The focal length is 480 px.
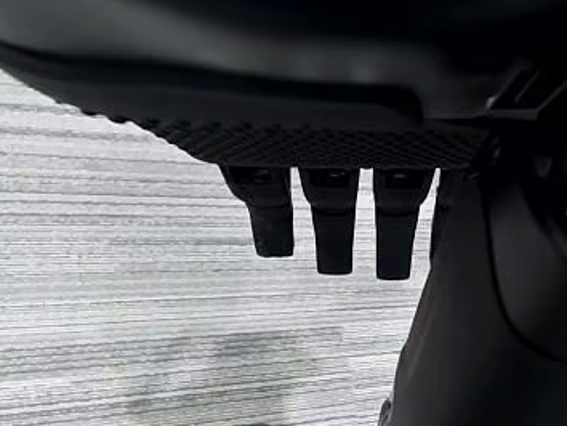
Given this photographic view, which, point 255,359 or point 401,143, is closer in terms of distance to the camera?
point 401,143

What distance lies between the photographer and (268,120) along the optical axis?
0.233 ft

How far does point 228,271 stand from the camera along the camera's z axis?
1.932 feet

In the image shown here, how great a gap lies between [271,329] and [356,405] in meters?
0.135

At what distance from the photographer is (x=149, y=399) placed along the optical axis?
1.788 feet

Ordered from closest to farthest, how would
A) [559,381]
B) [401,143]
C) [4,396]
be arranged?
[559,381], [401,143], [4,396]

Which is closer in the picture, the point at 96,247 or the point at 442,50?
the point at 442,50

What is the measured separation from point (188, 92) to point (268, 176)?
5.7 cm

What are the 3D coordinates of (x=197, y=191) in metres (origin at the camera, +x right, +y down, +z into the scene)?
(-0.098, -0.025, 0.615)

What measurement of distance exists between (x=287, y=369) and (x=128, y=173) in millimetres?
292

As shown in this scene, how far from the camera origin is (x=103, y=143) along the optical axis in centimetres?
62.4

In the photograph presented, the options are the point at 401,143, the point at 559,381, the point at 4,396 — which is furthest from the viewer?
the point at 4,396

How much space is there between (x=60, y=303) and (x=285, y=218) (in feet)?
1.608

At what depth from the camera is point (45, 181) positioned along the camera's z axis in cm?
60.7

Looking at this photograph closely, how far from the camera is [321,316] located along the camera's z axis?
578 millimetres

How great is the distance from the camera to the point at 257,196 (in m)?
0.135

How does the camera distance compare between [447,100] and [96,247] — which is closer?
[447,100]

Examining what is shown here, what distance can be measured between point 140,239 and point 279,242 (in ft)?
1.517

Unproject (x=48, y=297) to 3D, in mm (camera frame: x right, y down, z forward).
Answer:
(-244, 92, 573)

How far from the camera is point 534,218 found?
0.045m

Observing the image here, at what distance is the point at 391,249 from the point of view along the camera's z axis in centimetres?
16.6

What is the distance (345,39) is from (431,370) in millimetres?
41

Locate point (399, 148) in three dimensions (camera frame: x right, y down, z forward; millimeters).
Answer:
(19, -11, 77)
